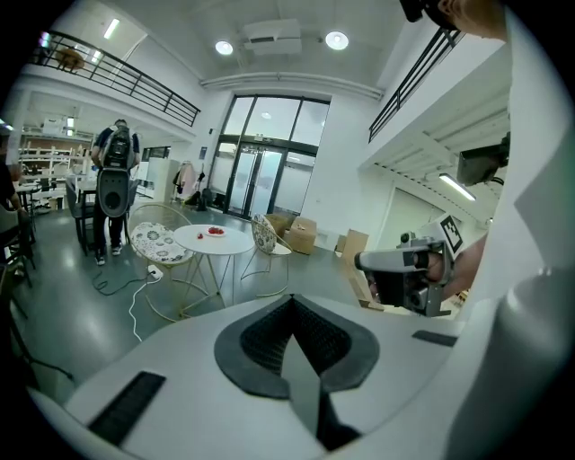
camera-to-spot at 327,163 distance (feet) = 11.4
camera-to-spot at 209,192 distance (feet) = 13.5
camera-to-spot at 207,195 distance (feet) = 13.3
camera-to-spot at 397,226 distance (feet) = 11.0
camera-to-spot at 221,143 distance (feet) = 13.3
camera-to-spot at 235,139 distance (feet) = 12.9
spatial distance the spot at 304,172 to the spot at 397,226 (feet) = 10.5
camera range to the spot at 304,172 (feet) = 12.6
